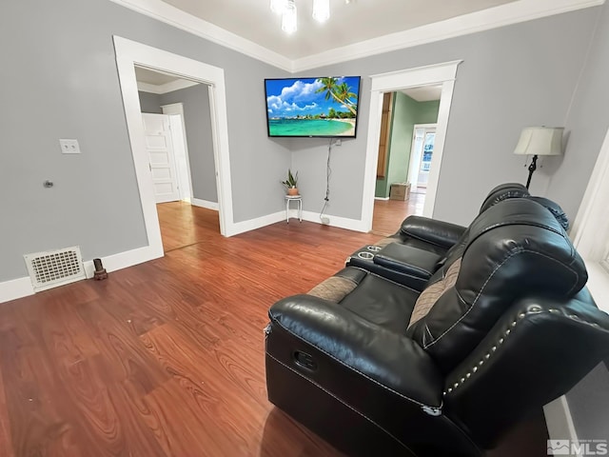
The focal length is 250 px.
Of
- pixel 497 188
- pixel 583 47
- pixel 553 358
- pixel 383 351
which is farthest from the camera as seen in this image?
pixel 583 47

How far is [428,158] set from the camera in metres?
8.63

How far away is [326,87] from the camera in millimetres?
3395

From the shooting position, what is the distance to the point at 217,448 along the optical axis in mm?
1079

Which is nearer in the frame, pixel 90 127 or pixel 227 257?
pixel 90 127

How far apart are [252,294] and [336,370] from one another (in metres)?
1.47

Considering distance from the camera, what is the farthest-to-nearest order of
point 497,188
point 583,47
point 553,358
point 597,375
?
point 583,47
point 497,188
point 597,375
point 553,358

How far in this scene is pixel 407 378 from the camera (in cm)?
72

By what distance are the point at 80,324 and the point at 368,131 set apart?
366 centimetres

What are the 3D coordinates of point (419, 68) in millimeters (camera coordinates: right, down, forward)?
(1355, -1894, 2949)

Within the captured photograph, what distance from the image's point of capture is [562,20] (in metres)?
2.21

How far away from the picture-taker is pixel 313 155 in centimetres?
411

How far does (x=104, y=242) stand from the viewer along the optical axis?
249 cm

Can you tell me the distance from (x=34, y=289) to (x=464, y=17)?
4829 millimetres

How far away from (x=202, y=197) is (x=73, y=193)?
312 centimetres

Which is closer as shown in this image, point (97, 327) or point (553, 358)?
point (553, 358)

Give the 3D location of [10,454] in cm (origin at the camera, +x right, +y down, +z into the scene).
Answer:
(-123, 94, 104)

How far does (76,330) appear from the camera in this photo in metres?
1.74

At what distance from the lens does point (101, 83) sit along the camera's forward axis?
7.35ft

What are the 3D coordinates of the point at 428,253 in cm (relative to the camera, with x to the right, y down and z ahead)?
(81, 16, 163)

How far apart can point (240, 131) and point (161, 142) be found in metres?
3.00

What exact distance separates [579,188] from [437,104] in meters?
6.08

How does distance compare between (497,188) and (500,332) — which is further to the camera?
(497,188)
